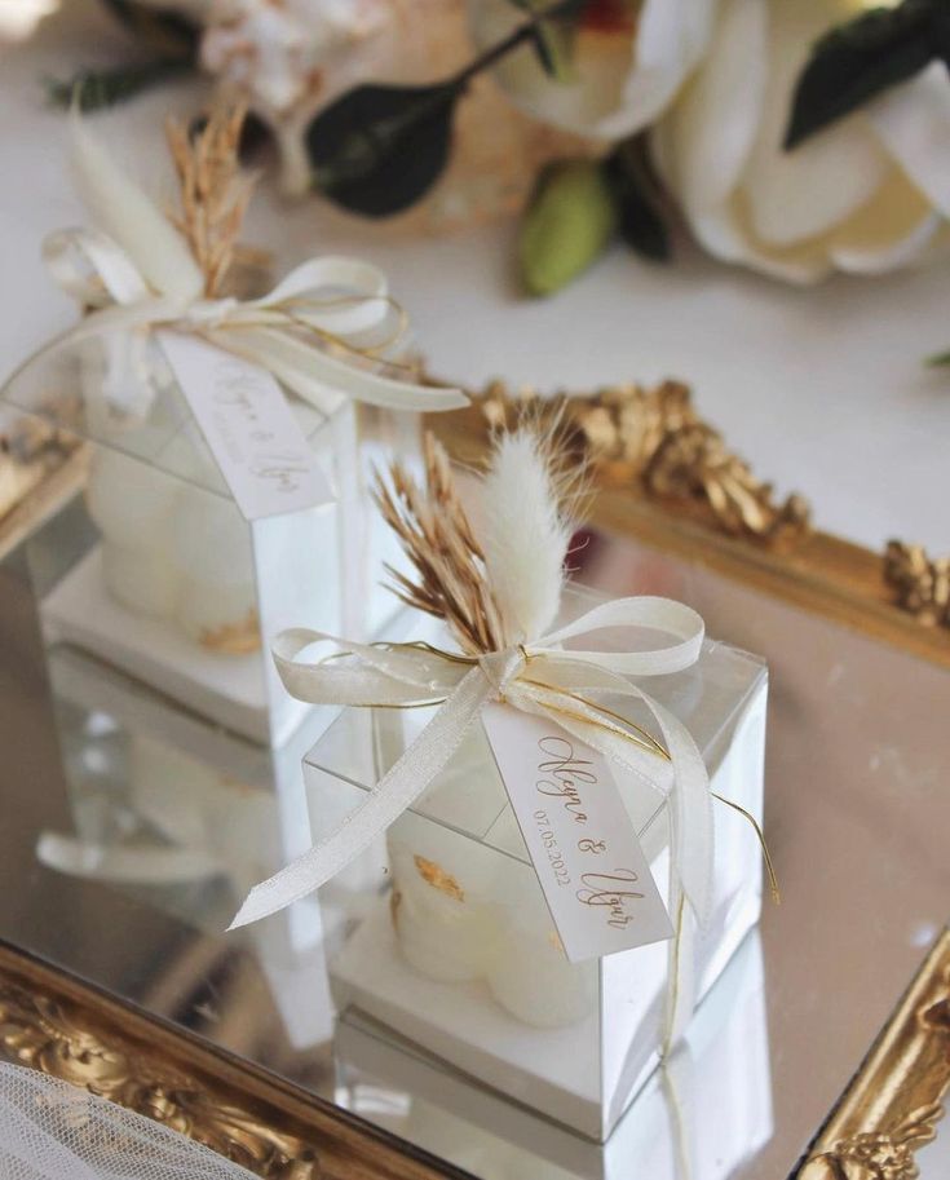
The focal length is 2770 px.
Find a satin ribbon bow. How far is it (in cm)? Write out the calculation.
Position in the image: (522, 690)
Edge pixels: (294, 694), (670, 714)
Span in the image = √((670 - 294)² + (714 - 694)²) = 377 px
True span ≈ 5.9 cm
Depth = focal length × true span / span in the image = 2770 × 5.9 / 377 = 43.4 cm
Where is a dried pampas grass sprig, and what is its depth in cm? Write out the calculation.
Position in the image: (504, 551)
Edge pixels: (463, 649), (522, 427)
Span in the image = √((522 - 463)² + (649 - 427)²) = 230 px
True span ≈ 3.6 cm
Depth = focal length × true span / span in the image = 2770 × 3.6 / 230 = 43.4 cm
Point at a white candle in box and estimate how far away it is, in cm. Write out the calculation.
Position in the image: (441, 916)
Edge pixels: (390, 835), (477, 979)
Span in the image = √((477 - 390)² + (979 - 835)²) = 168 px
True span ≈ 2.7 cm
Depth = focal length × true span / span in the image = 2770 × 2.7 / 168 = 44.5 cm
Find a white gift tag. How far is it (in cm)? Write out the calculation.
Position in the image: (575, 836)
Edge pixels: (506, 705), (630, 948)
Span in the image = √((630 - 506)² + (948 - 705)²) = 273 px
True span ≈ 4.1 cm
Depth = focal length × true span / span in the image = 2770 × 4.1 / 273 = 41.6 cm
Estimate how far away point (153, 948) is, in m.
0.48
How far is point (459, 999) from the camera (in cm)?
45.6
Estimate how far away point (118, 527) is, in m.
0.52
